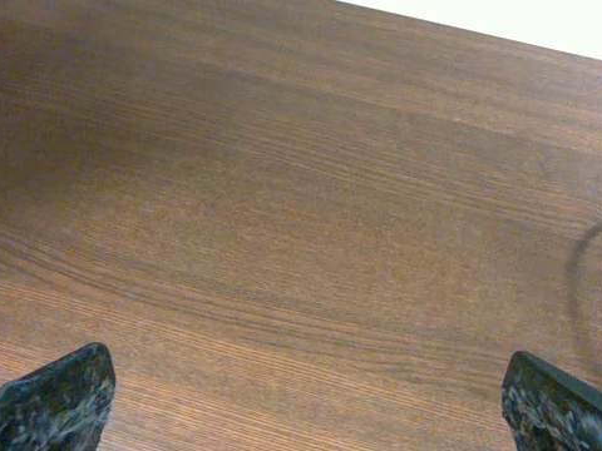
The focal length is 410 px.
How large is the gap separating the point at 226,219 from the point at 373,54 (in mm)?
264

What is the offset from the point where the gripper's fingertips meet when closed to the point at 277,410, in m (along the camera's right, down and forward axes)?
(-0.021, 0.112, 0.225)

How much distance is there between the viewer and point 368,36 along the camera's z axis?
0.485 metres

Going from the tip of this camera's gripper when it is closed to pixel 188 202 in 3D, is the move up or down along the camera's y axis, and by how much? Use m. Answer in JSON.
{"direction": "up", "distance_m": 0.056}

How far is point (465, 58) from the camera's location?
1.559 ft

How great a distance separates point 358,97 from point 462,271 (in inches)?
8.60

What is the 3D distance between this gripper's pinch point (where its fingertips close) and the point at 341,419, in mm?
254

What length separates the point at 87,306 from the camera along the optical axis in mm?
351

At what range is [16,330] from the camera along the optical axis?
0.342 m

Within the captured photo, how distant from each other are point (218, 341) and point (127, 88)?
11.54 inches

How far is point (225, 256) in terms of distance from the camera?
371mm

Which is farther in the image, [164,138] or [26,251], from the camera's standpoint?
[164,138]

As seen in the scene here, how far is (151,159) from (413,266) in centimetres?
27.5

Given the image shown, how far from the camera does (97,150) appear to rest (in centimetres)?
41.4

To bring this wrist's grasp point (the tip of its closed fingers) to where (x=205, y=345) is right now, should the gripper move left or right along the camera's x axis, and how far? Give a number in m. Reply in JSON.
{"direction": "left", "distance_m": 0.082}

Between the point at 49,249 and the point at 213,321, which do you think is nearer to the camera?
the point at 213,321

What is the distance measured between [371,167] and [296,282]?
0.467 feet

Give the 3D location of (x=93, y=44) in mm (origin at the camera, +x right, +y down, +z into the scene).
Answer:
(-237, -207, 472)

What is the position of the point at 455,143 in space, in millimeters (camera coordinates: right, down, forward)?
(165, -87, 426)

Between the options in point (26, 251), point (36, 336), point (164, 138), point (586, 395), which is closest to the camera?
point (586, 395)

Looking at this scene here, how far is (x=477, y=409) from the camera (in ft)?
1.055

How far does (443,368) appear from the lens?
0.334 meters

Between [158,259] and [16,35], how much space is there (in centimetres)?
33.4

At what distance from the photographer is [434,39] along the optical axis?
19.14 inches

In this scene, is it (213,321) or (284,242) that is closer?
(213,321)

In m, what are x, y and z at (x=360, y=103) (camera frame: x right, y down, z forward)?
(0.066, -0.134, 0.445)

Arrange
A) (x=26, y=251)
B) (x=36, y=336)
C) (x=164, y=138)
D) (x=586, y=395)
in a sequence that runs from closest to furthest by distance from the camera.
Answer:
(x=586, y=395), (x=36, y=336), (x=26, y=251), (x=164, y=138)
